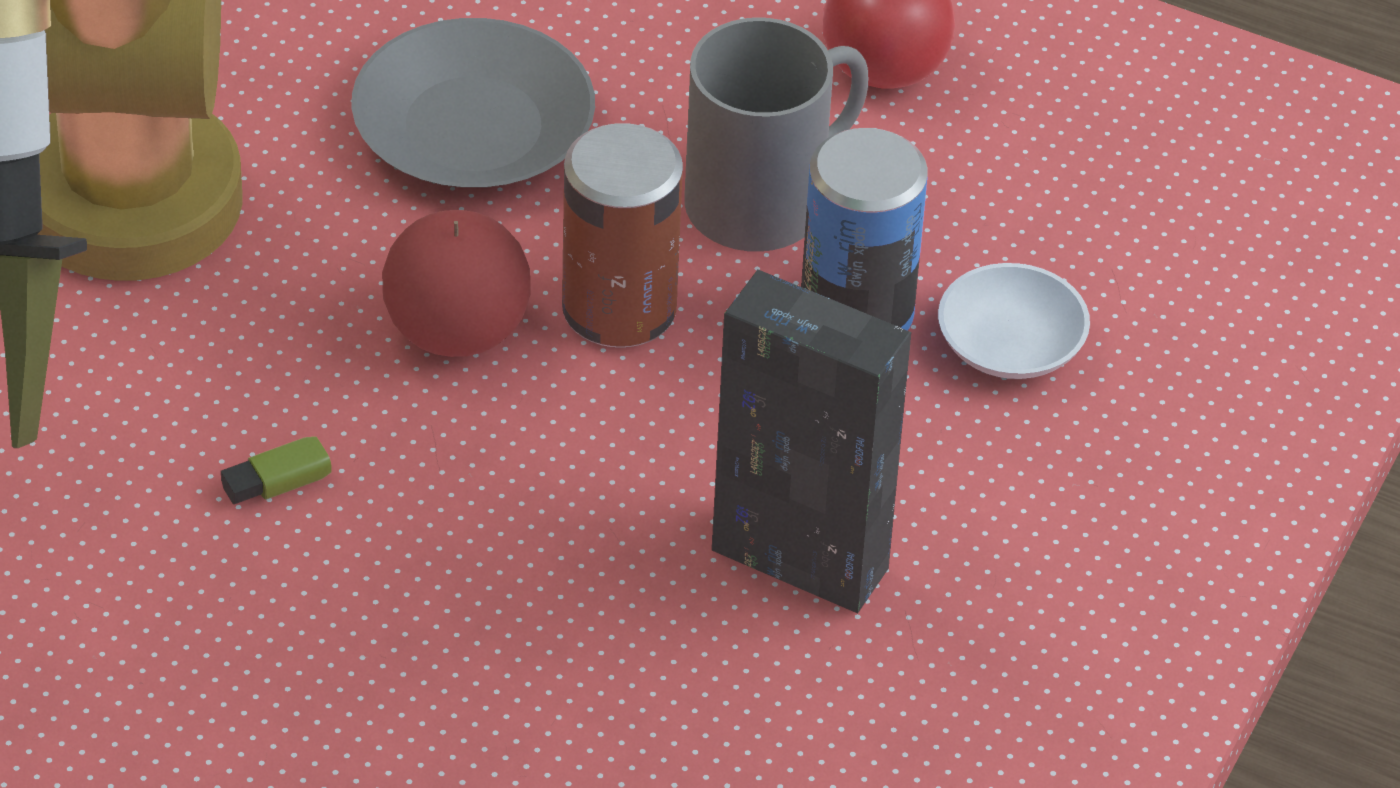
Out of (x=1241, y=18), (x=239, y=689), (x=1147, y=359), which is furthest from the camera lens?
(x=1241, y=18)

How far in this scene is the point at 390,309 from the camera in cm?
267.4

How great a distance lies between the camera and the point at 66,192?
273.2 cm

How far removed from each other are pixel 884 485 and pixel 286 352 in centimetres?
38.1

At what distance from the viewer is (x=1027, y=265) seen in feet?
8.97

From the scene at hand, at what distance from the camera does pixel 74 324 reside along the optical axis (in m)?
2.71

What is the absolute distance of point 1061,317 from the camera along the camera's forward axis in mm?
2727

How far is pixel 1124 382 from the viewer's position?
106.56 inches

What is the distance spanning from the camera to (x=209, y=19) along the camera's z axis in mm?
2652

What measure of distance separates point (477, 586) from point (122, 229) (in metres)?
0.32

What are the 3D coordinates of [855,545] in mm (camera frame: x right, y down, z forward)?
(83, 81, 2544)

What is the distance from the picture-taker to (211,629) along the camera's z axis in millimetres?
2562

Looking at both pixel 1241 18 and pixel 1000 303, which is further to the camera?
pixel 1241 18

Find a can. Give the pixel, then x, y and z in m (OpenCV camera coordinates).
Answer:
(866,223), at (0.092, -0.095, 2.634)

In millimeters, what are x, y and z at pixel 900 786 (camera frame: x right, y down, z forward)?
(106, 207, 2505)

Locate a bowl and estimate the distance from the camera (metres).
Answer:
(1013, 320), 2.731 metres

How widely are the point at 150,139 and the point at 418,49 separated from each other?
0.22 metres

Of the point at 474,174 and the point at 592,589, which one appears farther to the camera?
the point at 474,174

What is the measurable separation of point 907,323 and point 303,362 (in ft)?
1.13
